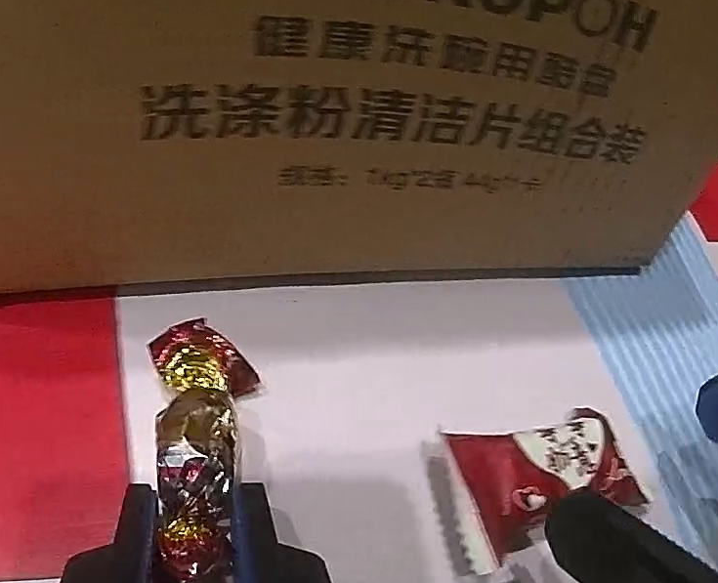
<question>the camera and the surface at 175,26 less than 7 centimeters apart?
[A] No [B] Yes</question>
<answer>A</answer>
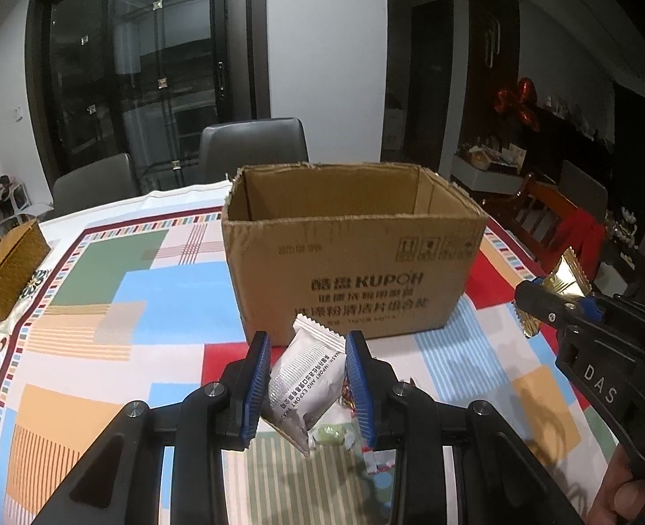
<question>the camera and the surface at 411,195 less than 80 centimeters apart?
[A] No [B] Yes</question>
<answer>B</answer>
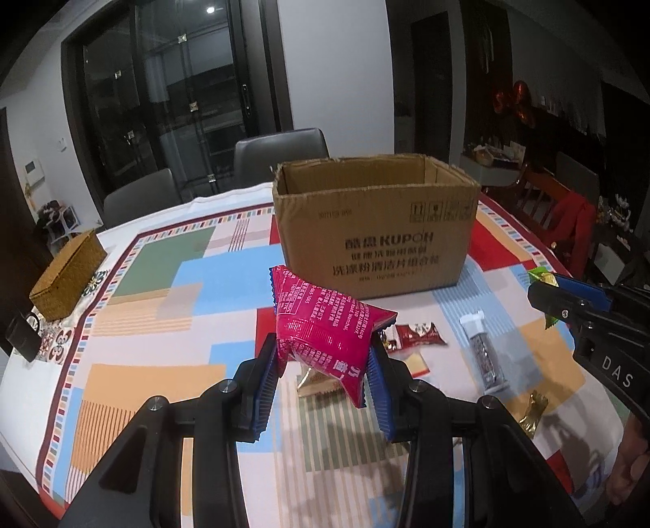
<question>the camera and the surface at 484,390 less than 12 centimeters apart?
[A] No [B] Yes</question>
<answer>A</answer>
